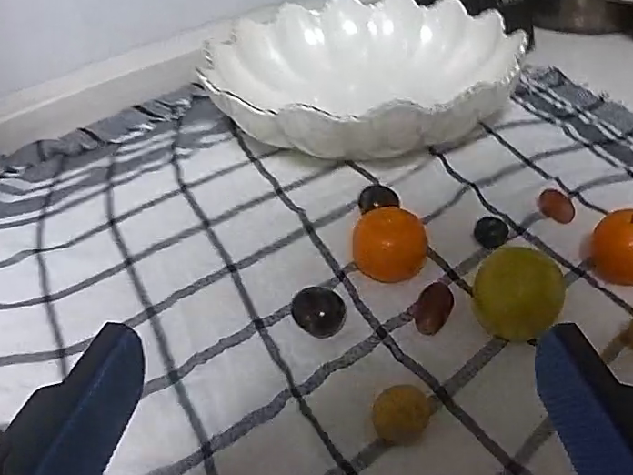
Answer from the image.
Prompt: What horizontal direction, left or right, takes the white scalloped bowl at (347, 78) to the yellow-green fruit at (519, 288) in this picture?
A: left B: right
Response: B: right

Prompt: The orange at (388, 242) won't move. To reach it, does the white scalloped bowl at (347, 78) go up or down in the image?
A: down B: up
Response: A: down

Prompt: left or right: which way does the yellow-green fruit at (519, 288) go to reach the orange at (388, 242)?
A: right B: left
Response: B: left

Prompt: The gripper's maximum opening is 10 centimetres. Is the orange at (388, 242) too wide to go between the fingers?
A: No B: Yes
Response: A: No

